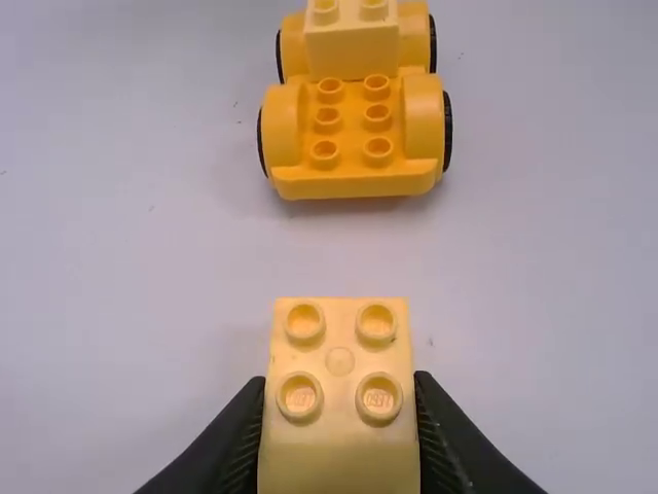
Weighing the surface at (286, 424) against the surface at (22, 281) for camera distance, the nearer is the surface at (286, 424).
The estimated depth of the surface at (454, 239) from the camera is 13 cm.
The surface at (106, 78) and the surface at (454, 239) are 19 cm apart.
